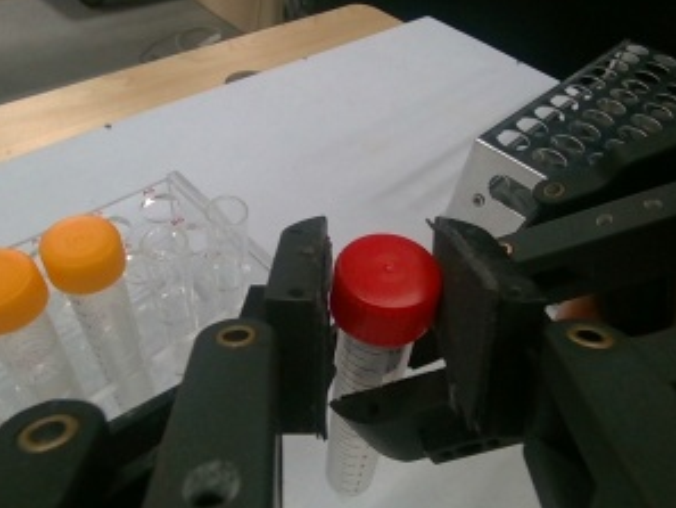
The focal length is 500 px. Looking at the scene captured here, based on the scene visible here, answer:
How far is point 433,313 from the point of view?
10.0cm

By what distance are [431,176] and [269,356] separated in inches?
12.80

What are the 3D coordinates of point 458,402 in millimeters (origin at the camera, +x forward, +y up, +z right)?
(99, -30, 24)

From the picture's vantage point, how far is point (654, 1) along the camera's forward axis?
0.836 meters

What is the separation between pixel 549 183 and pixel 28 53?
2060 mm

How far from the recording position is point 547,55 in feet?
3.304

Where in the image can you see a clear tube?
(353, 461)

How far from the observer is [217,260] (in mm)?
201

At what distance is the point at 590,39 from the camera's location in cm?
93.5

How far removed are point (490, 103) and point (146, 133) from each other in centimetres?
30.4

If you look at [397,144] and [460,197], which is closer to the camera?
[460,197]

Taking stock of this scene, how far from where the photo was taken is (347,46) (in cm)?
50.2

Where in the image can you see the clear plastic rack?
(192, 208)

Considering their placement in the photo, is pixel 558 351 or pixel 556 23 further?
pixel 556 23

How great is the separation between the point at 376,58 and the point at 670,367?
0.459 meters

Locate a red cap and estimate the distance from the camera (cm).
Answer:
(388, 290), 9.7 cm

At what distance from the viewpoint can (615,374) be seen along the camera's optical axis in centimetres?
6.3

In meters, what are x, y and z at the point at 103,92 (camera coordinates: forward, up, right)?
(0.429, 0.142, -0.207)

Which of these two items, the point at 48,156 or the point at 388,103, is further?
the point at 388,103

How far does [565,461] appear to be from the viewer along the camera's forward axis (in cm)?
7.0
